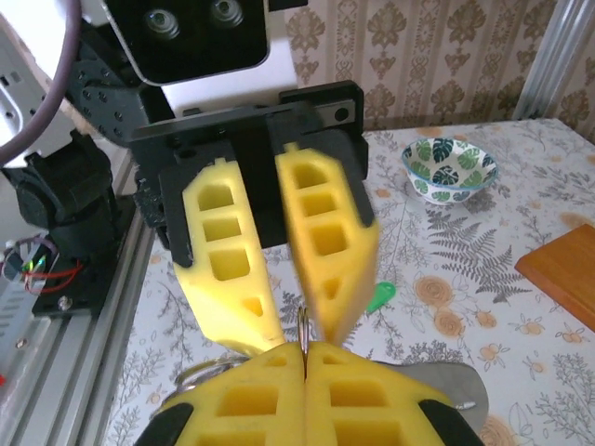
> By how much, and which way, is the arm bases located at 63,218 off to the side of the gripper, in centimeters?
left 23.6 cm
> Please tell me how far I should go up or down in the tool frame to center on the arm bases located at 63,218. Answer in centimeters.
down 7.7 cm
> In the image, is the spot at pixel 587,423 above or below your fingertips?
below
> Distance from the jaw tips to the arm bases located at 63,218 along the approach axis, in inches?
10.3 in
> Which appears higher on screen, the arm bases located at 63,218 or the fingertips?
the arm bases located at 63,218
